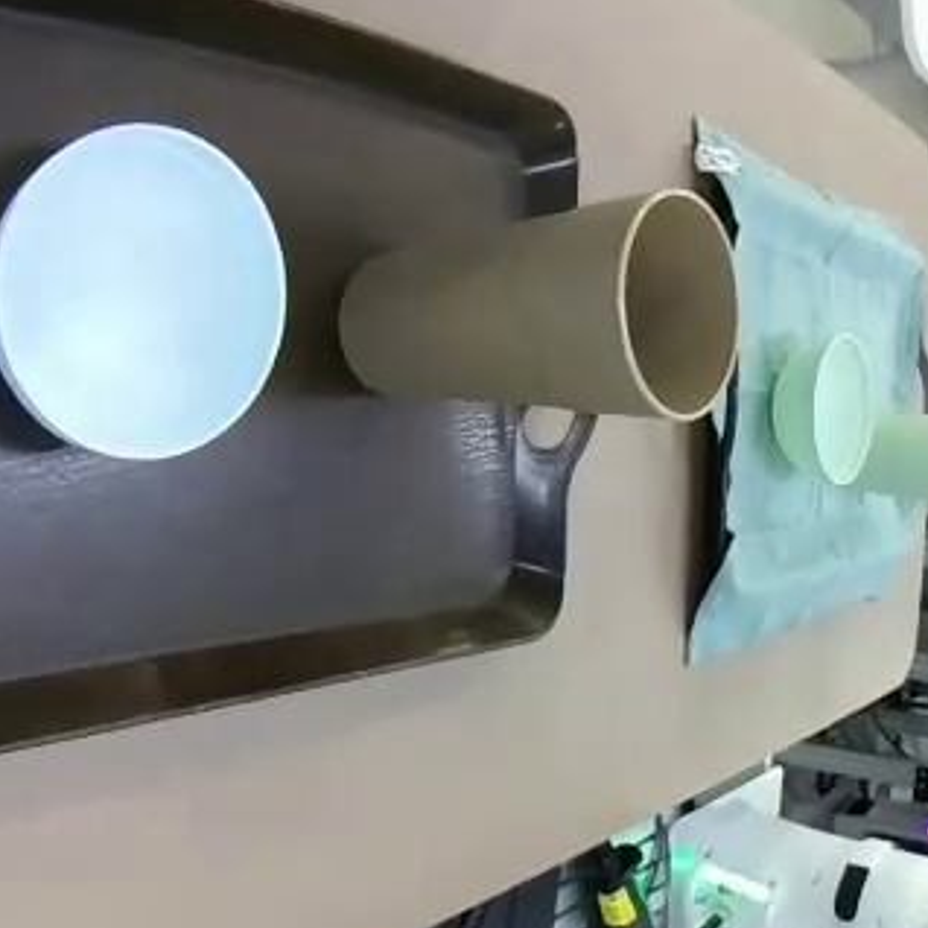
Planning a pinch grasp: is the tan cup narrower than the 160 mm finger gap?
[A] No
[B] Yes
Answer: B
